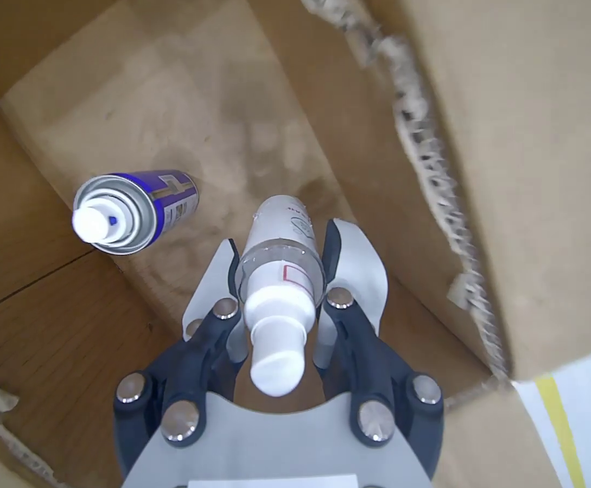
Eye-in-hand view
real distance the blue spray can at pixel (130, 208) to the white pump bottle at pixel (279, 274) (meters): 0.098
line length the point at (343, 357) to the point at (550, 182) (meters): 0.094
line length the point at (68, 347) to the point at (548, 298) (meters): 0.272
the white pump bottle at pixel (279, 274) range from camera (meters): 0.090
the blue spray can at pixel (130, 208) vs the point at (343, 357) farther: blue spray can at pixel (130, 208)
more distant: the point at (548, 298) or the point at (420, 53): point at (548, 298)
